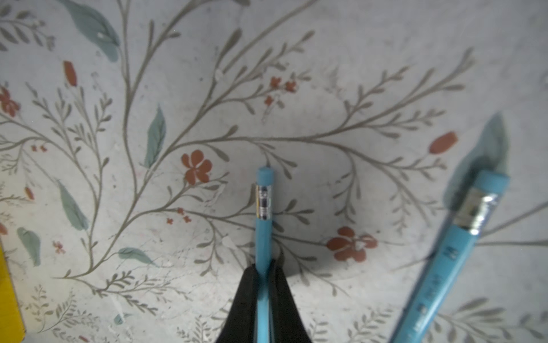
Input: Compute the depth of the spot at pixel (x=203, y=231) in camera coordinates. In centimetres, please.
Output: Close to 9.9 centimetres.
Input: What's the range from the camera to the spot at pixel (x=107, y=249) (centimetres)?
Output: The depth is 11.9 centimetres.
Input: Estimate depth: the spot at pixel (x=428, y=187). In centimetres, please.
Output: The spot at pixel (x=428, y=187) sits about 7.1 centimetres away.
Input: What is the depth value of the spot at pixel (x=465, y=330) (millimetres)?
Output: Around 86 millimetres.
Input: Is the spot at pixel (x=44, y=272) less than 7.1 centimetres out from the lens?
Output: no
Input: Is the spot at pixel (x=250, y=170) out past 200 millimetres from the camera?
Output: no
